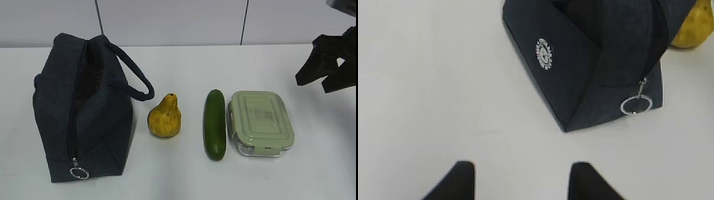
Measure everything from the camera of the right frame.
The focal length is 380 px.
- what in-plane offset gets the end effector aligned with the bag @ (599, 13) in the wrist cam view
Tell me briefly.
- Adjust 2.3 inches to the right and 0.8 inches up.
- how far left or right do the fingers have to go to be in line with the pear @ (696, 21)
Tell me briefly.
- Just about 7.3 inches to the right.
